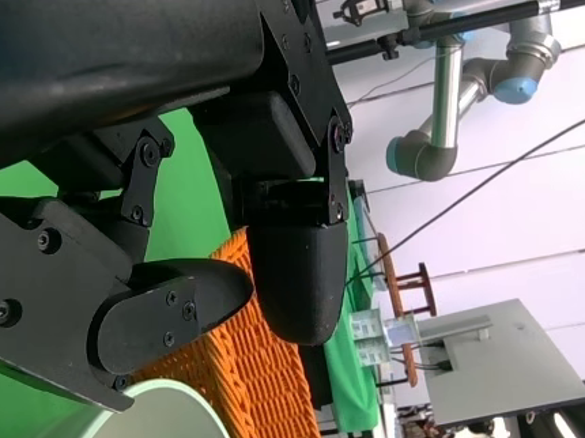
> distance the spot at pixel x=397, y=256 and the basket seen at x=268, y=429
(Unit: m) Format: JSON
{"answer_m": 1.685}
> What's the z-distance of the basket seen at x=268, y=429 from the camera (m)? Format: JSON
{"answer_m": 0.496}
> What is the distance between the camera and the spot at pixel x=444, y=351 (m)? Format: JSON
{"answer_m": 1.520}
